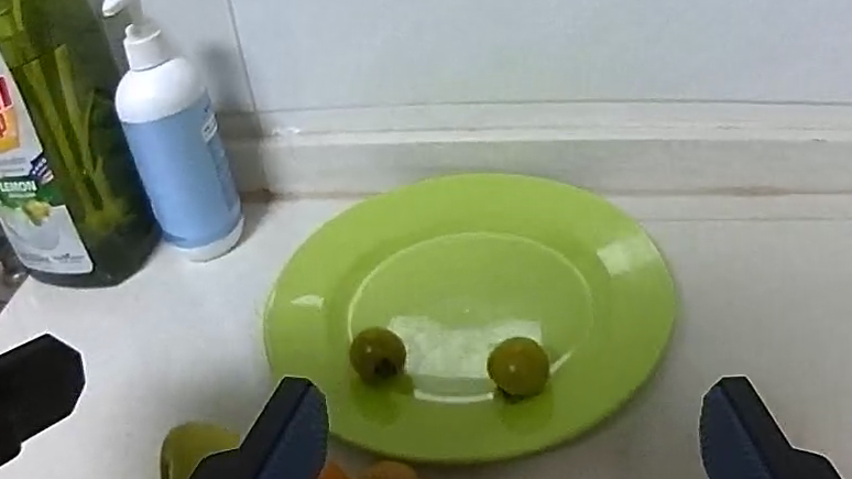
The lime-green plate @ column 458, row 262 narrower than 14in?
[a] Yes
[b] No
a
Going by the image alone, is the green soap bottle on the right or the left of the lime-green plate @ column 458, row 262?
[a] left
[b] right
a
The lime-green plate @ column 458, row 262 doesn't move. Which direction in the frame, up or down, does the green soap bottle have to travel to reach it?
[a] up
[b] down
b
